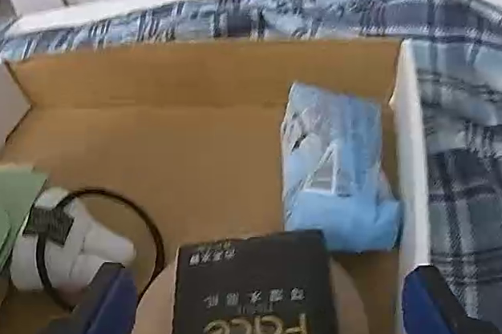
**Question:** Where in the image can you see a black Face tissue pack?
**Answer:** [251, 323]

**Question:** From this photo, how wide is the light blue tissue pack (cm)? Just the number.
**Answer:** 3.9

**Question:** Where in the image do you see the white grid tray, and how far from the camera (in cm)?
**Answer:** Not in this picture.

